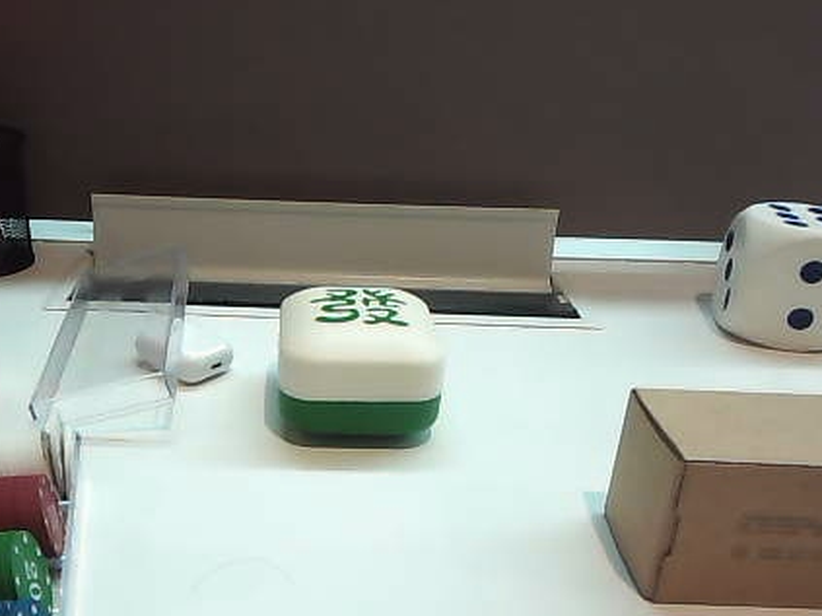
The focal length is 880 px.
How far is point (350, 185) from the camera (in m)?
0.73
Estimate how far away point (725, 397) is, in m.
0.38
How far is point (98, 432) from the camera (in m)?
0.47
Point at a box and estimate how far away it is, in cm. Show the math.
Pixel: (749, 496)
Edge pixels: (751, 603), (758, 393)
Size in the image = √((758 - 751)² + (603 - 393)²) = 210 px
Physical size ≈ 8.9 cm
Distance = focal length × physical size / size in the image = 880 × 8.9 / 210 = 37.3 cm
